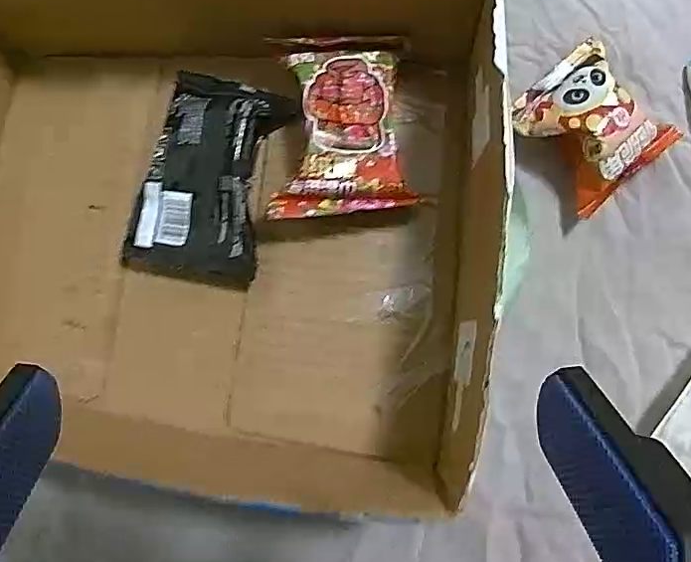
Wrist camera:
| depth at the point at (326, 115) | 324 mm. |
| panda snack bag (x, y) | (596, 124) |
